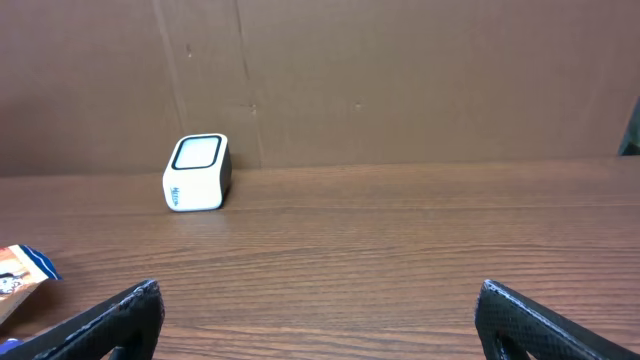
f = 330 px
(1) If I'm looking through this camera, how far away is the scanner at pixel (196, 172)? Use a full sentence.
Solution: The scanner at pixel (196, 172) is at a depth of 500 mm.
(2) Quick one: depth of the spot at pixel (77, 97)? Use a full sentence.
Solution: The range from the camera to the spot at pixel (77, 97) is 634 mm.
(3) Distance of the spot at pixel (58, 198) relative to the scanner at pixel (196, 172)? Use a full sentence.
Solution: The Euclidean distance from the scanner at pixel (196, 172) to the spot at pixel (58, 198) measures 312 mm.
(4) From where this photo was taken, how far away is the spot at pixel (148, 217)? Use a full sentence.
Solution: The camera is separated from the spot at pixel (148, 217) by 509 mm.
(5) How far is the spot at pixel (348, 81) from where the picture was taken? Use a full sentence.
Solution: The estimated depth of the spot at pixel (348, 81) from the camera is 572 mm.
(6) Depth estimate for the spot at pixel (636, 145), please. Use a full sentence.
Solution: In camera coordinates, the spot at pixel (636, 145) has a depth of 580 mm.
